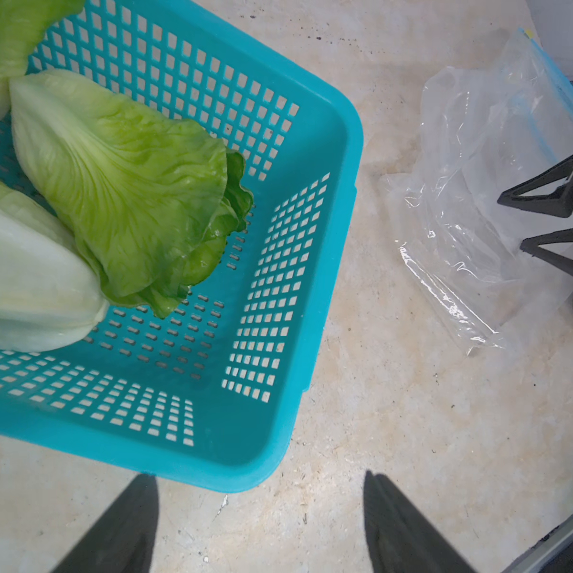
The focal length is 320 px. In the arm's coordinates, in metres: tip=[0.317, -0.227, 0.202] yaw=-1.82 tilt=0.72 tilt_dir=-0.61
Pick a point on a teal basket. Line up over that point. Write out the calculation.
Teal basket: at (354, 149)
Where the gripper would land: (196, 422)
Offset right in the image: about 0.100 m
Offset up in the image: about 0.177 m
Image right, in the arm's axes = (cos(yaw), sin(yaw)) = (cos(-1.82), sin(-1.82)) = (-0.247, -0.969)
Image up, in the arm's axes = (-sin(yaw), cos(yaw)) = (0.969, -0.247)
Move = offset right * image right + offset up * image up = 0.100 * (-0.247, -0.969) + 0.177 * (0.969, -0.247) = (0.147, -0.141) m
Target = tip + move = (0.317, -0.227) + (0.147, -0.141) = (0.464, -0.368) m
Distance to move = sqrt(0.147^2 + (-0.141)^2) = 0.204 m
Lined up to begin with (within 0.02 m)? 0.204 >= 0.02, so no
